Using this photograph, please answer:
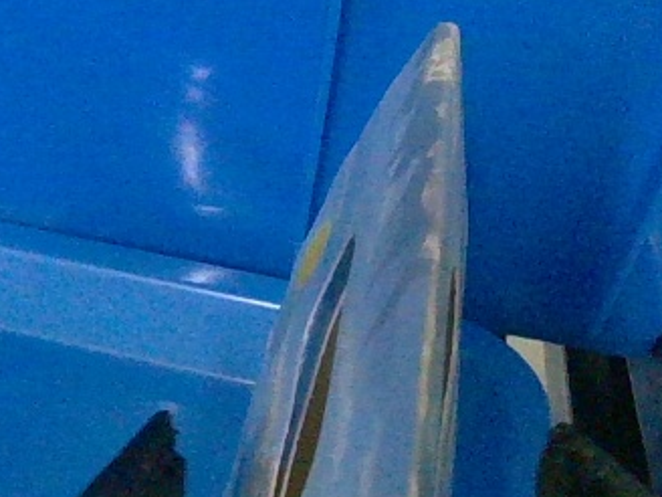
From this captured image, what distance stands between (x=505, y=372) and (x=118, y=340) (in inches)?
4.92

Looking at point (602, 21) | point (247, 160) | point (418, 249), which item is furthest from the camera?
point (247, 160)

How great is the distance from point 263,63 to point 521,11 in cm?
6.7

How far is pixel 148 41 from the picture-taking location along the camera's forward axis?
217 mm

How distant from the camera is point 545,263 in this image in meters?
0.24

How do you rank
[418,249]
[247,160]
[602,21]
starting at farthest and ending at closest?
[247,160]
[602,21]
[418,249]

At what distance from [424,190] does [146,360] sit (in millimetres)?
196

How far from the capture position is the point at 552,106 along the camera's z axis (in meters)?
0.21

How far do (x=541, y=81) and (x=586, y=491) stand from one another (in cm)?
14.4

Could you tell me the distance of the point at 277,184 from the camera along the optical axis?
23.9 centimetres

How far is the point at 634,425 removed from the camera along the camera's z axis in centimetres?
26.5

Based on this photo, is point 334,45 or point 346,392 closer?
point 346,392

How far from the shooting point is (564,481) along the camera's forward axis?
92 millimetres

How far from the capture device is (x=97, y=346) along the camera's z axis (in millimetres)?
266

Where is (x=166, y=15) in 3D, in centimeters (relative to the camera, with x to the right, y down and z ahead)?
(-4.4, -6.2, 21.2)

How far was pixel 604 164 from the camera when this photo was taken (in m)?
0.22

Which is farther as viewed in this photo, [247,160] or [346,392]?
[247,160]

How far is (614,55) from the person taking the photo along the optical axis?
20.3 centimetres

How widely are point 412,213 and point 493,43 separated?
13.3 centimetres

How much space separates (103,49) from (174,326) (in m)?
0.09

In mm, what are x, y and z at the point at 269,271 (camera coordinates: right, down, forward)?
(-20, 7, 260)

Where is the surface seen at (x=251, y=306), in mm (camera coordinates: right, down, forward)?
(-25, 18, 253)

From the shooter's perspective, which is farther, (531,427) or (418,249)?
(531,427)
